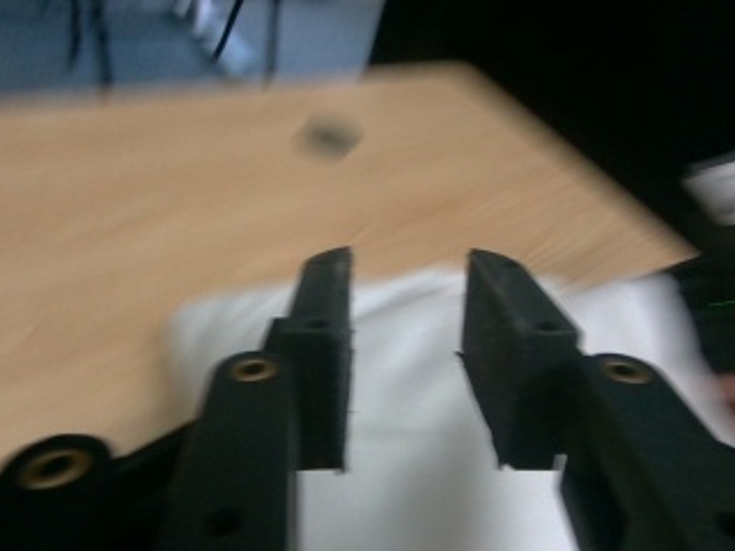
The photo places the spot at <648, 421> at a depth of 61 mm.
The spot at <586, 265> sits 412 mm from the camera.
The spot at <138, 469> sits 61 mm from the camera.
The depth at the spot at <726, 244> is 242 mm.
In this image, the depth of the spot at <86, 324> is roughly 251 mm.
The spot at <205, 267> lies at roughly 298 mm from the camera.
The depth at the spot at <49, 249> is 275 mm.
